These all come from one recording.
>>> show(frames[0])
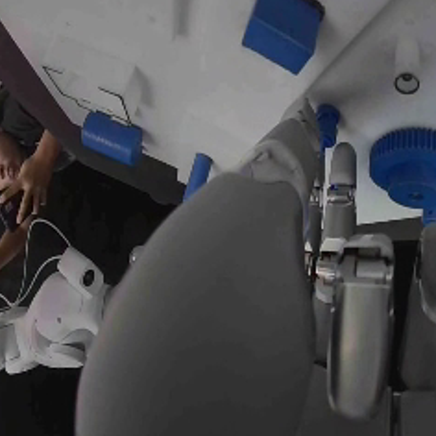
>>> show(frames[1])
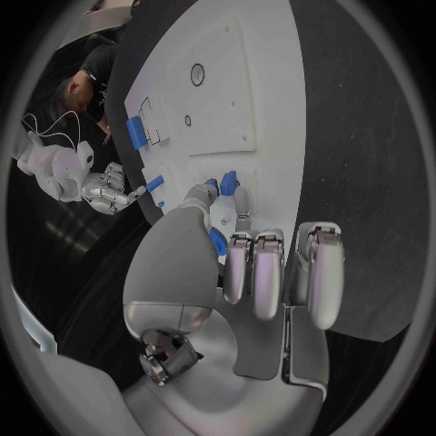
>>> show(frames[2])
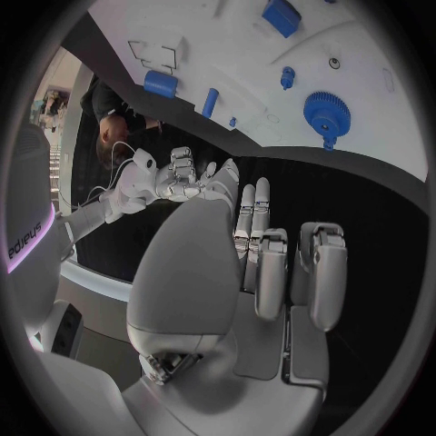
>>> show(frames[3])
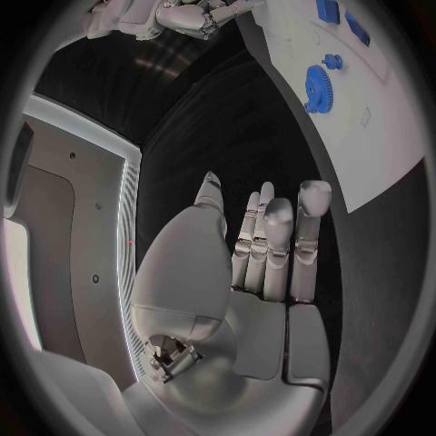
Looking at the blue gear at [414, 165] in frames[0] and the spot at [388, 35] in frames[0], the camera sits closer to the spot at [388, 35] in frames[0].
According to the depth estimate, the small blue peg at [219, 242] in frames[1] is 237mm from the camera.
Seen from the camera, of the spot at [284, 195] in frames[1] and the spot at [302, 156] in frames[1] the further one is the spot at [284, 195] in frames[1].
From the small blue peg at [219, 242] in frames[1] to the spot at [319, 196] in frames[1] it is 180mm.
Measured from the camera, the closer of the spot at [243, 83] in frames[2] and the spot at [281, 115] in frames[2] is the spot at [243, 83] in frames[2].
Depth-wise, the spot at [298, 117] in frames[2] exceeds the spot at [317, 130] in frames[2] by 29mm.
